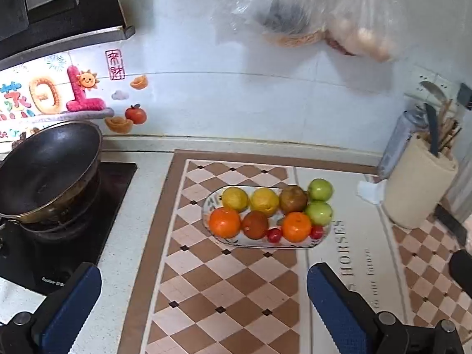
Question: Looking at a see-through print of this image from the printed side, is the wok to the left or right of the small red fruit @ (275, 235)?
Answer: Left.

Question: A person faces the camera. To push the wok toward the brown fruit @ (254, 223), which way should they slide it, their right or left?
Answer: Left.

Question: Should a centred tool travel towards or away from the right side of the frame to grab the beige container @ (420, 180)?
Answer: Towards.

